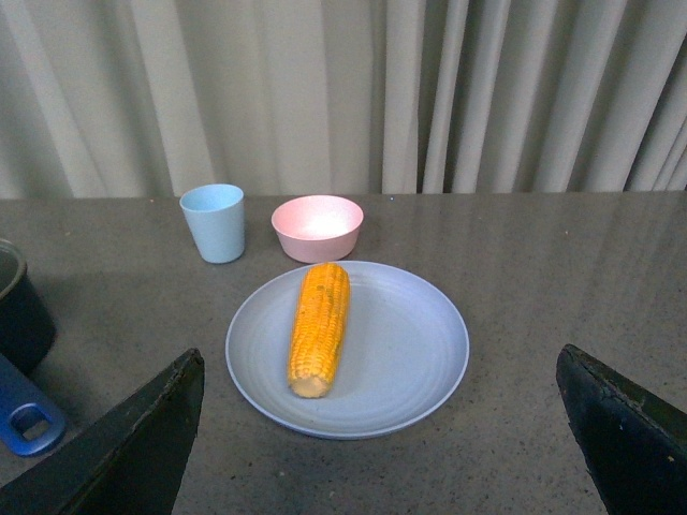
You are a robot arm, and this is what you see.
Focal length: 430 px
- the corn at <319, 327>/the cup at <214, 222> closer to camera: the corn
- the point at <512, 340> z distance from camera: 43 cm
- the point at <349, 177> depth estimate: 71 cm
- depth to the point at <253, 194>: 74 cm
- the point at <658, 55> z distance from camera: 58 cm
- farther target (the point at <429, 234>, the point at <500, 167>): the point at <500, 167>
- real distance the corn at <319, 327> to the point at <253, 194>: 42 cm
